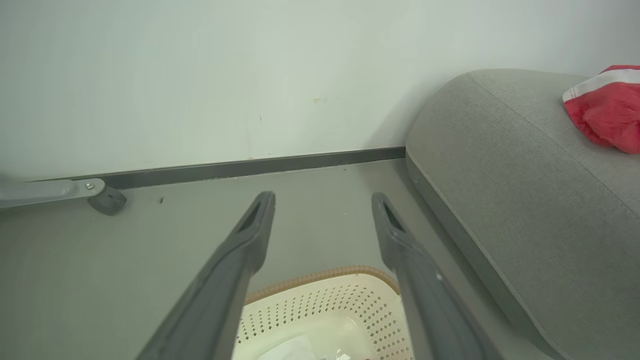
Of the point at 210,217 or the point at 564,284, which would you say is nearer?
the point at 564,284

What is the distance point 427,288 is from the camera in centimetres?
7.2

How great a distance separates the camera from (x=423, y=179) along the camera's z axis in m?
0.574

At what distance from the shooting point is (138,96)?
393mm

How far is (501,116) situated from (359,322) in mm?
436

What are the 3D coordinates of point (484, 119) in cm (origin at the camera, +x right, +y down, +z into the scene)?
(29.8, -10.0, 43.1)

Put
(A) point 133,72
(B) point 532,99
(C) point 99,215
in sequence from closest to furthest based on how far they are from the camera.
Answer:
(A) point 133,72 < (B) point 532,99 < (C) point 99,215

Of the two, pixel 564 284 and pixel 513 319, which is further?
pixel 513 319

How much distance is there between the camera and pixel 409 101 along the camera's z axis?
0.598m

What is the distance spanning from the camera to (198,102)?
17.18 inches

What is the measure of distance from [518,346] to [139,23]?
0.849m

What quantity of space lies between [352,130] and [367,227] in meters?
0.241

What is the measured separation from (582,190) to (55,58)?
759 mm

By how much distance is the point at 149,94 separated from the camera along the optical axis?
1.299 feet

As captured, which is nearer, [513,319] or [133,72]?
[133,72]

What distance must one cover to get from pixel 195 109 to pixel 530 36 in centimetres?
75.8

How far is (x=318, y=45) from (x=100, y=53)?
1.075ft

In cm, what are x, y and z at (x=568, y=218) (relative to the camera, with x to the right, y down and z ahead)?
(35.5, 6.3, 33.0)

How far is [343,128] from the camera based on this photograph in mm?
604

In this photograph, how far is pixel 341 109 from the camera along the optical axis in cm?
55.3

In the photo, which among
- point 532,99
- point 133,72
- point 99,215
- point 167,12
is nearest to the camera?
point 167,12

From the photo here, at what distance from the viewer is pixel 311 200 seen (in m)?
0.592

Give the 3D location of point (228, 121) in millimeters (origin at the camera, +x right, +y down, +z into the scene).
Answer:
(-182, -105, 485)
